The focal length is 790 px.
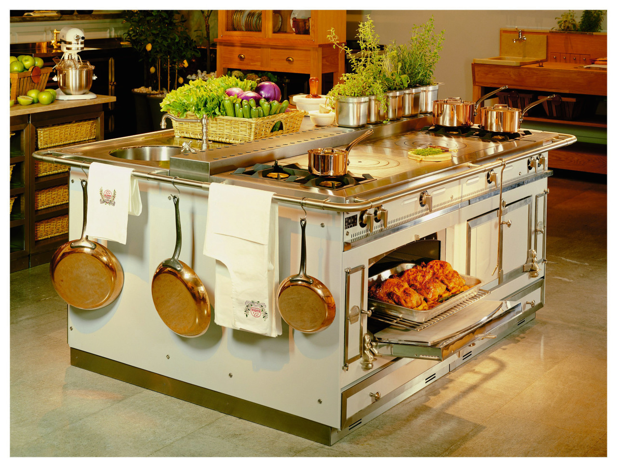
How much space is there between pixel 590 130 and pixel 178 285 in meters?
5.56

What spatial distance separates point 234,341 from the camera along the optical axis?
3102 mm

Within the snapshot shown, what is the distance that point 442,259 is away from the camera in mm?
3521

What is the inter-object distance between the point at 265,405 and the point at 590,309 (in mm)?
2180

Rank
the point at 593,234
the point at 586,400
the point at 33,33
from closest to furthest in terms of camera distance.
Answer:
the point at 586,400 → the point at 593,234 → the point at 33,33

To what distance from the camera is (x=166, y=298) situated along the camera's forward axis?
3.13 metres

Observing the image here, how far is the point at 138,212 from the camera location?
3170mm

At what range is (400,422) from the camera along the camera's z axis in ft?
10.2

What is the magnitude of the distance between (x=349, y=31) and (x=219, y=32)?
2.05 meters

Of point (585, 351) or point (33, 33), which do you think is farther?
point (33, 33)

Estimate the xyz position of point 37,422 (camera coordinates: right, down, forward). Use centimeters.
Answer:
(-105, 73, 307)

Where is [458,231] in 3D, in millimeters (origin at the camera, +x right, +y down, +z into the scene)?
(667, -8, 3529)

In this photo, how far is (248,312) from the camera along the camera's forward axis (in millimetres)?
2916

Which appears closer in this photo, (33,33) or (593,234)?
(593,234)

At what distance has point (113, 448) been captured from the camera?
288cm

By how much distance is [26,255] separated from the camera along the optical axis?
488cm

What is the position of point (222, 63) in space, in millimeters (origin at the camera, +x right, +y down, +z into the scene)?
(-763, -1515, 7066)

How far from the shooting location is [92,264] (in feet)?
10.8

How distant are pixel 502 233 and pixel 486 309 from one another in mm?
654

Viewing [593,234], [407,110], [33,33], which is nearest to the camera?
[407,110]

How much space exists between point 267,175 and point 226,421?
98 cm

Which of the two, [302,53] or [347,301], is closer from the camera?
[347,301]

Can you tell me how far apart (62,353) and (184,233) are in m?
1.04
